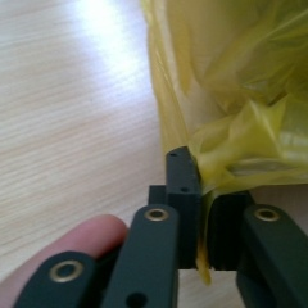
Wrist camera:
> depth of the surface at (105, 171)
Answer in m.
Its depth is about 0.16 m.
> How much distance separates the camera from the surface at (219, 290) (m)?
Maybe 0.12 m.
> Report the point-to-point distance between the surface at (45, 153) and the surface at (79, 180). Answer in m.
Around 0.03 m.
